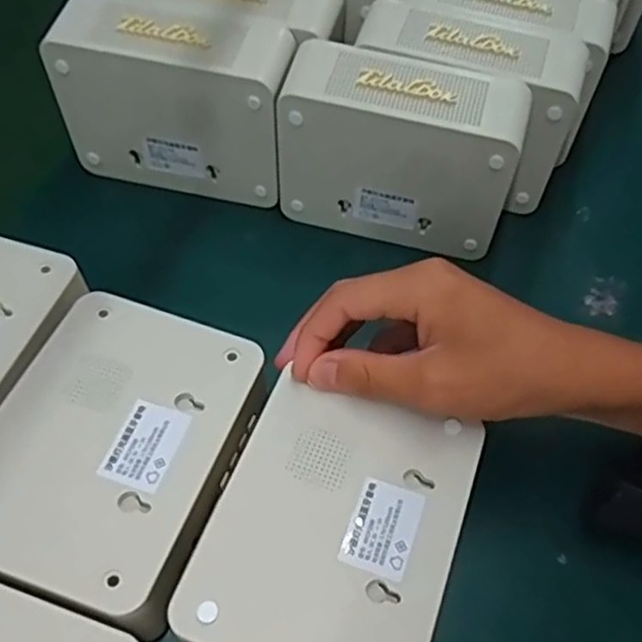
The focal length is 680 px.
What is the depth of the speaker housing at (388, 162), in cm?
42.5
